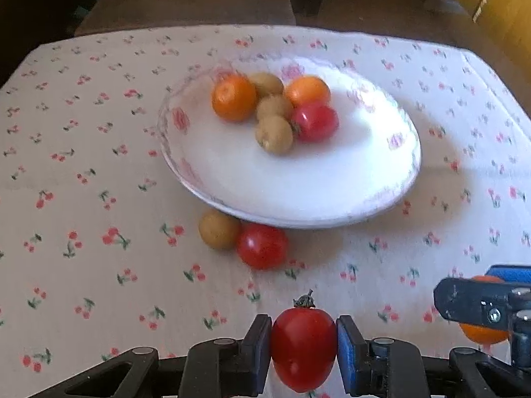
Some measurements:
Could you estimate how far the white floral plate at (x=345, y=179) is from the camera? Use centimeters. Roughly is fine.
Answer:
Maybe 26 cm.
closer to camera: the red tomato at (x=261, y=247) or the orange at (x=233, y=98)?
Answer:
The red tomato, by the look of it.
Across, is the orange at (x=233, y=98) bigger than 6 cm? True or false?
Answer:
false
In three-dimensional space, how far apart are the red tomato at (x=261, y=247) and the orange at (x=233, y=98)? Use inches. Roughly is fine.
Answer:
It's about 5 in.
